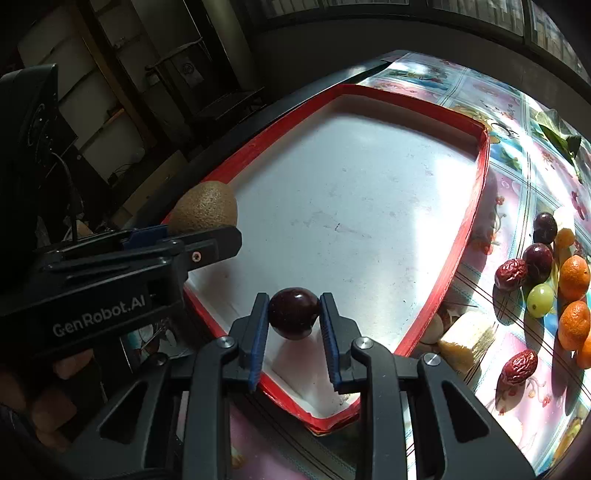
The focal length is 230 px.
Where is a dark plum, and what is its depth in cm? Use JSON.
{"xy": [294, 309], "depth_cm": 10.9}
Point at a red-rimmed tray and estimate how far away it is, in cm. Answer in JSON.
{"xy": [358, 194], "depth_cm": 17.6}
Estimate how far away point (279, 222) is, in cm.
18.1
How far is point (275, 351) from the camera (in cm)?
12.9
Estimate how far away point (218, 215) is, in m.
0.14
